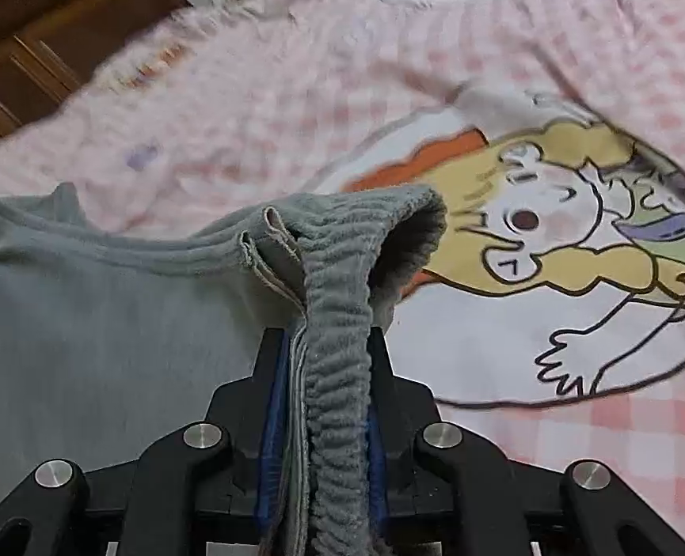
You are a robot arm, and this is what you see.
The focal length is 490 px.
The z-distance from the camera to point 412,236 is 4.8 inches.
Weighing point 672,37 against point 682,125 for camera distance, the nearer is point 682,125.
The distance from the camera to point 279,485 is 3.0 inches.
